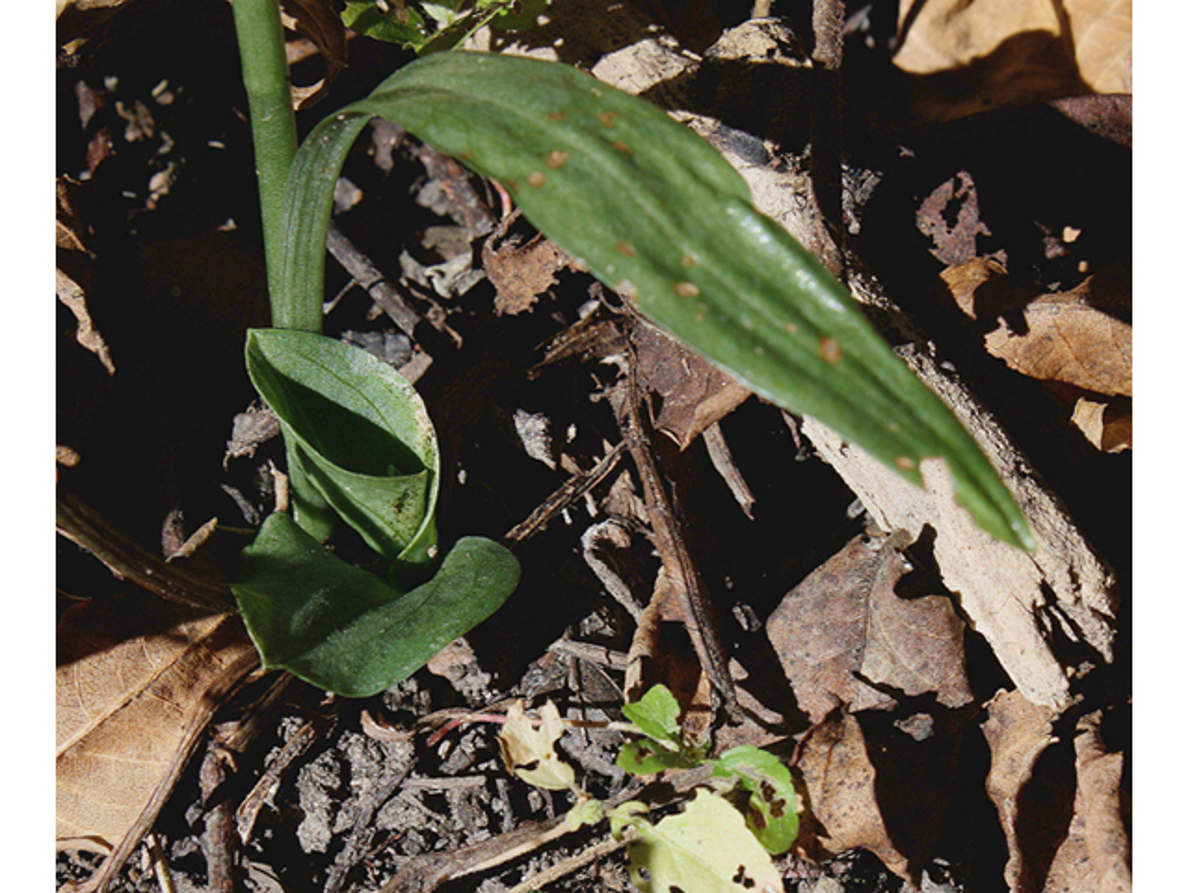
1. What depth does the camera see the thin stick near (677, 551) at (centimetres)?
I'd say 22.1 cm.
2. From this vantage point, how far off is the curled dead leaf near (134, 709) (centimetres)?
I'd say 21.2 cm.
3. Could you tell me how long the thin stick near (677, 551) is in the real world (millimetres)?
68 mm, roughly.
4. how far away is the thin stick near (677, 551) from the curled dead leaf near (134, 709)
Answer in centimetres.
It's about 9.8 cm.
